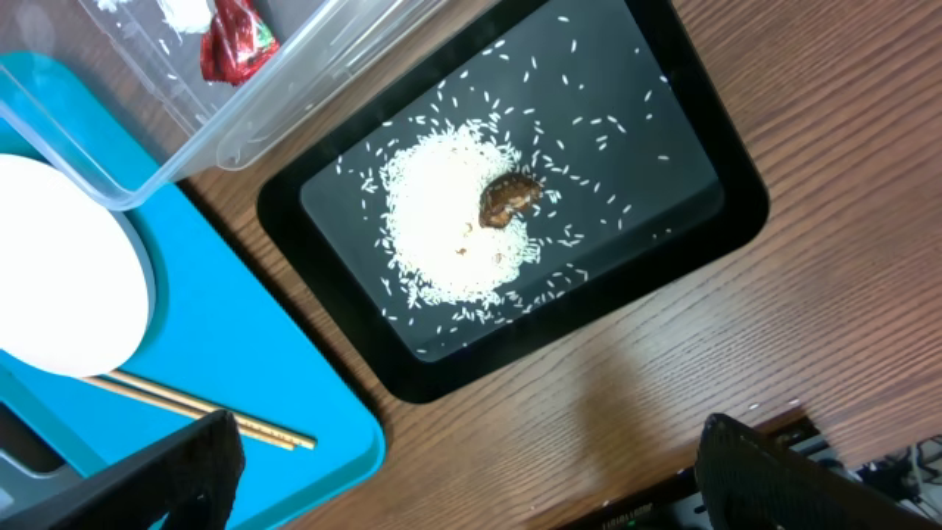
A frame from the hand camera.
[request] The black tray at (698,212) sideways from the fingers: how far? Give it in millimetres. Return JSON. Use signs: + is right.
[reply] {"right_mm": 147}
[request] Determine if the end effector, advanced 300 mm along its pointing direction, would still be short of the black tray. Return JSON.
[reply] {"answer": false}
